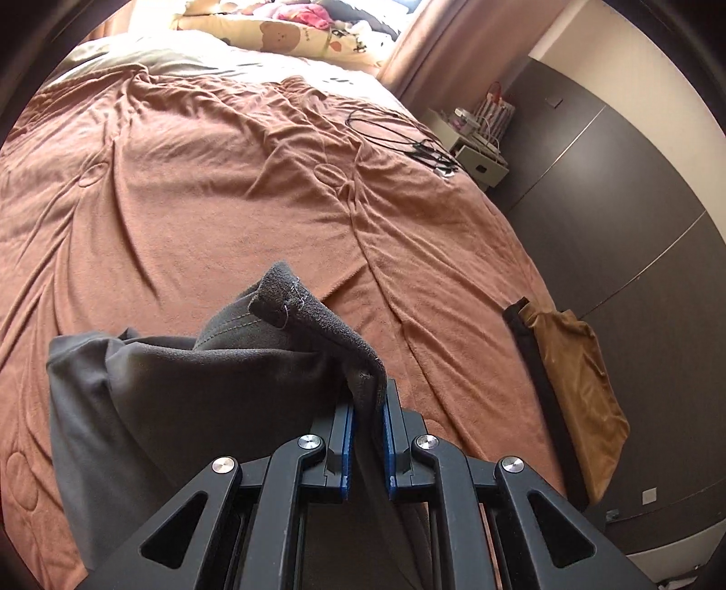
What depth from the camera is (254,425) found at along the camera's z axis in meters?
0.11

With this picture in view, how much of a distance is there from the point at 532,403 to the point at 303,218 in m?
0.40

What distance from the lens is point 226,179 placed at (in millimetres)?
300

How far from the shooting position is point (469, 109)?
1.21m

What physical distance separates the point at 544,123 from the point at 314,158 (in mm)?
1481

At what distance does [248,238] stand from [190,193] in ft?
0.36

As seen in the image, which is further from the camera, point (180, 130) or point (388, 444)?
point (180, 130)

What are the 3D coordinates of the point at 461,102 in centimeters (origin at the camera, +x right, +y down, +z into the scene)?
(54.8, -120.3, 117.0)

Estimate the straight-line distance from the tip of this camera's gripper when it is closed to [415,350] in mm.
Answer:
166

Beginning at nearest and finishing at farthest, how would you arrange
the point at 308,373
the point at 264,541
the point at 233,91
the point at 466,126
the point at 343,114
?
the point at 264,541 < the point at 308,373 < the point at 233,91 < the point at 343,114 < the point at 466,126

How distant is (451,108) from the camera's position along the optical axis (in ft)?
3.94

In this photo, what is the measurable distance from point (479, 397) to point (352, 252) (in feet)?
0.75

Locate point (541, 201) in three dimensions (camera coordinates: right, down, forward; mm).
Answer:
(936, -599, 1173)

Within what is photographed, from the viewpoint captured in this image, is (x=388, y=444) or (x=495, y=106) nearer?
(x=388, y=444)

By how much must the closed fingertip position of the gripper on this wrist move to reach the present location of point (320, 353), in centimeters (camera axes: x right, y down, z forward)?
(-1.7, -1.9, -2.2)

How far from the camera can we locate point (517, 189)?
4.202ft

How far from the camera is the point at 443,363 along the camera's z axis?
29.4 centimetres

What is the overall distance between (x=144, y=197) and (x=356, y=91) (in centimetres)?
78.0

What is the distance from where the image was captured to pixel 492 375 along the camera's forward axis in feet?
1.04

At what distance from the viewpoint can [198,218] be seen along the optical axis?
0.860 ft

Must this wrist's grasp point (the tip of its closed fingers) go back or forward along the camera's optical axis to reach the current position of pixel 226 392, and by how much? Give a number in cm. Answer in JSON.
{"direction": "back", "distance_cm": 2.2}

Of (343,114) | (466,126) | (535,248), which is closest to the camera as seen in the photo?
(343,114)

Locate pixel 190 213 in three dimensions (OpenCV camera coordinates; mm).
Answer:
(-200, -117, 262)

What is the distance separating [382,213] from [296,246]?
16.0 centimetres

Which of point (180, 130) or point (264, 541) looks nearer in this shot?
point (264, 541)

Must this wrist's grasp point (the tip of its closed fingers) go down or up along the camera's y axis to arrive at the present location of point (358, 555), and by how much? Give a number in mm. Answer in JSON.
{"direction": "down", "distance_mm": 114}

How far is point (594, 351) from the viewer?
420 mm
